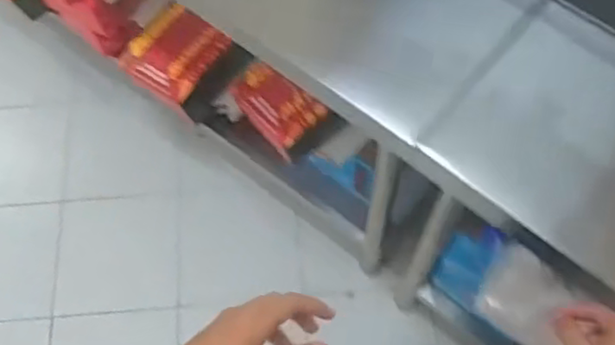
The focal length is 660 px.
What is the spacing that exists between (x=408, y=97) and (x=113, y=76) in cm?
89.1

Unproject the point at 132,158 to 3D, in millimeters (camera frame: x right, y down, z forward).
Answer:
(-477, -39, 1796)

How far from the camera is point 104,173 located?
5.958 feet

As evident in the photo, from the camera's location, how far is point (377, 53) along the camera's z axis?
1.10 metres

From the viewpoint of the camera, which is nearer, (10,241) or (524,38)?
(524,38)

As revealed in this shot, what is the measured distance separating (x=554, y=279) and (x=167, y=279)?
45.39 inches

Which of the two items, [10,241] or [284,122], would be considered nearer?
[284,122]

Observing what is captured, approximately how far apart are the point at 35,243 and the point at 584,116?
142.3 cm

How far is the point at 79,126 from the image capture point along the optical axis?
1827 mm

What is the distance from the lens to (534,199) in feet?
3.53

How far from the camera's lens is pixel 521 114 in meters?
1.04

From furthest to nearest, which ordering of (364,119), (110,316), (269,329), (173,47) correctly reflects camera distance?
(110,316), (173,47), (364,119), (269,329)

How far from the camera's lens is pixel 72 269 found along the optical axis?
5.830 ft

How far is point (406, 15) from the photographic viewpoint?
1068 mm

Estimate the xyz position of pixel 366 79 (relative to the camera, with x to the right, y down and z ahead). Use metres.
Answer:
(0.100, -0.157, 1.115)

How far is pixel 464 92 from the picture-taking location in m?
1.04

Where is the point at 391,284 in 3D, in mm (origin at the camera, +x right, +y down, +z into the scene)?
(194, 257, 1512)

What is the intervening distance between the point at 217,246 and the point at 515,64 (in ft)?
3.41

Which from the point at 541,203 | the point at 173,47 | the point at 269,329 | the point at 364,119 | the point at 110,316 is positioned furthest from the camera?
the point at 110,316

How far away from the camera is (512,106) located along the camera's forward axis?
1035 mm

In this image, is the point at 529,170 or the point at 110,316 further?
the point at 110,316

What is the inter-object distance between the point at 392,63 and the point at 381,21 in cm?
7.2

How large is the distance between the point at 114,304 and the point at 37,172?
1.400 ft
